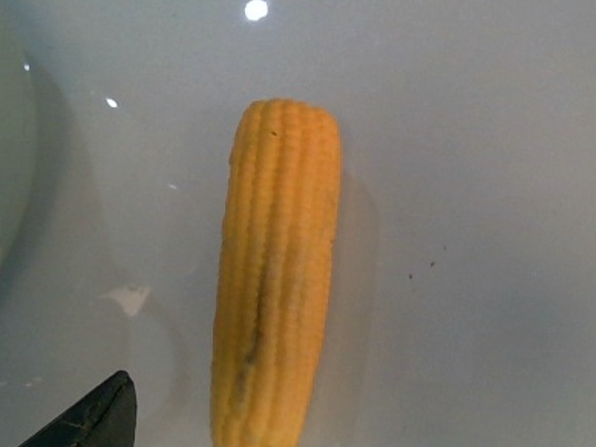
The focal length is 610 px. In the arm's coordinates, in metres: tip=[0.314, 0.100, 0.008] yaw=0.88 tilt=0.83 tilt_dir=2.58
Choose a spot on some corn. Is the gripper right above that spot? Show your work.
Corn: at (275, 283)
Going straight down, the gripper lands at: (404, 430)
Offset right in the image: about -0.050 m
Offset up in the image: about 0.054 m
Image right, in the arm's axes = (cos(yaw), sin(yaw)) = (cos(0.88), sin(0.88)) = (0.637, 0.771)
Image up, in the arm's axes = (-sin(yaw), cos(yaw)) = (-0.771, 0.637)
Move = offset right * image right + offset up * image up = -0.050 * (0.637, 0.771) + 0.054 * (-0.771, 0.637) = (-0.073, -0.004) m
Target = tip + move = (0.314, 0.100) + (-0.073, -0.004) = (0.241, 0.096) m
Distance to move = sqrt((-0.073)^2 + (-0.004)^2) = 0.073 m
Lined up (within 0.02 m)? 0.073 >= 0.02, so no
